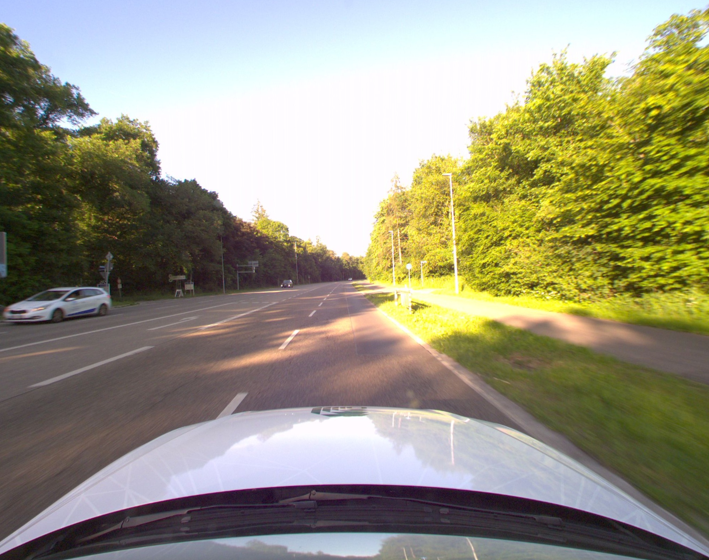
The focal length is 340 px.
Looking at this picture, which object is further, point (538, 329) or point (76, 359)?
point (538, 329)

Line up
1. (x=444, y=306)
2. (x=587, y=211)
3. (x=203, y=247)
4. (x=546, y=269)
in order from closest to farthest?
1. (x=587, y=211)
2. (x=546, y=269)
3. (x=444, y=306)
4. (x=203, y=247)

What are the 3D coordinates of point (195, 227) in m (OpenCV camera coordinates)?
(-18.64, -6.06, 38.71)

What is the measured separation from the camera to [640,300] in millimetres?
10628

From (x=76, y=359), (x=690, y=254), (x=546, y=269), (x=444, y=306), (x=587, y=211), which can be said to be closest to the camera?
(x=76, y=359)

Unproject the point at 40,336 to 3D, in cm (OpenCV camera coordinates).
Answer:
(-965, 172, 990)

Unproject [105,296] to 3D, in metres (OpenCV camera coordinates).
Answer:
(-12.61, 0.85, 16.46)

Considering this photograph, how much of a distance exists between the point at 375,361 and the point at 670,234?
30.1 feet

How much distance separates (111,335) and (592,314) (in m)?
14.8

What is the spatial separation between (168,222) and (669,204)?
46981mm

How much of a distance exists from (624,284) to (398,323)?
7248 mm

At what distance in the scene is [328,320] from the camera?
13.3 meters

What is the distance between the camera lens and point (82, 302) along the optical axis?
1488 centimetres

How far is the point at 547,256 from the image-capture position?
15.2 meters

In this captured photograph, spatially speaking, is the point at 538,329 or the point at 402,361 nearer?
the point at 402,361

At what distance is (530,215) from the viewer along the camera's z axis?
17557 millimetres

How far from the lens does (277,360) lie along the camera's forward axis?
21.8 feet

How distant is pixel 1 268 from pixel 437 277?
1528 inches

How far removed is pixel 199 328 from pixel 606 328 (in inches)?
460

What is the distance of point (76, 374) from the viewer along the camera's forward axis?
5520mm

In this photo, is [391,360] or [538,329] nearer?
[391,360]

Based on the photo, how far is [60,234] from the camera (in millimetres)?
21236

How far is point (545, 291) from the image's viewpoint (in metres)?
15.2
